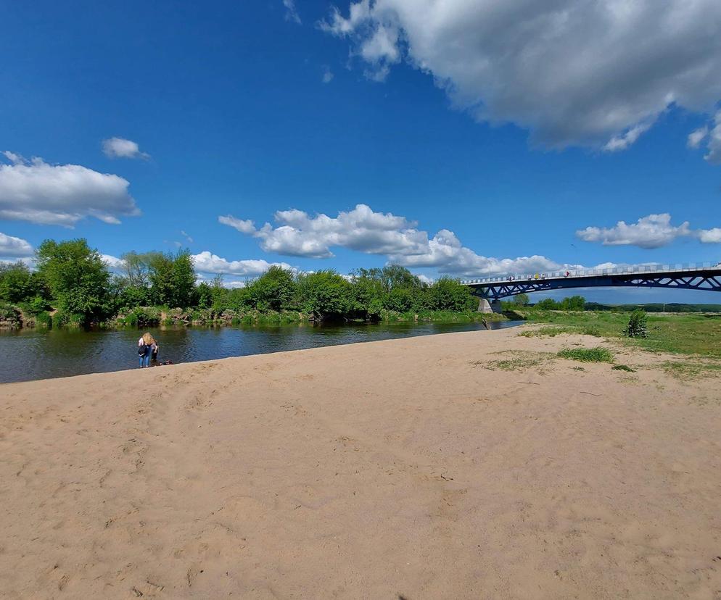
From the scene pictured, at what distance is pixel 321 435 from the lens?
282 inches

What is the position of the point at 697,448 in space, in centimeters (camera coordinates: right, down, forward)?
(591, 261, 603)

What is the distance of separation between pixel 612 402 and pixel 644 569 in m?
6.49

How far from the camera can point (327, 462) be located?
19.4 feet

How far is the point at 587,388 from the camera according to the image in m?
10.1

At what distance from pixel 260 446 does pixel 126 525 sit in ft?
8.58

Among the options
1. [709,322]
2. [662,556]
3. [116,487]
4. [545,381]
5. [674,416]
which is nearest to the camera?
[662,556]

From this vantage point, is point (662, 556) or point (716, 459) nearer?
point (662, 556)

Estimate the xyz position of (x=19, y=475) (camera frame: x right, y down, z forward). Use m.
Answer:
(-5.35, 2.74, 5.39)

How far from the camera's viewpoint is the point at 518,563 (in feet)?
11.6

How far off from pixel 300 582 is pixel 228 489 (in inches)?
85.9

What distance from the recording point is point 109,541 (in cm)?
388

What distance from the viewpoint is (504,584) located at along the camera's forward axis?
327 cm

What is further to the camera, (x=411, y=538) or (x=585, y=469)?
(x=585, y=469)

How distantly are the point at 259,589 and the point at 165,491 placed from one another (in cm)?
257

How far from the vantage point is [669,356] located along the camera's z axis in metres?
14.4

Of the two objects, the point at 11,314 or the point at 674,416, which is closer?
the point at 674,416

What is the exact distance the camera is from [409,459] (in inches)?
236

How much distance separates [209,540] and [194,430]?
14.0 feet

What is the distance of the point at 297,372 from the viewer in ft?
46.3

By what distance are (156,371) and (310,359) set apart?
6.85m

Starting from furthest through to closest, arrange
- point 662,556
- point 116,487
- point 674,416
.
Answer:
point 674,416 → point 116,487 → point 662,556

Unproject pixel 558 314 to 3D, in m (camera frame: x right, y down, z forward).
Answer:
(38.63, 2.91, 67.19)
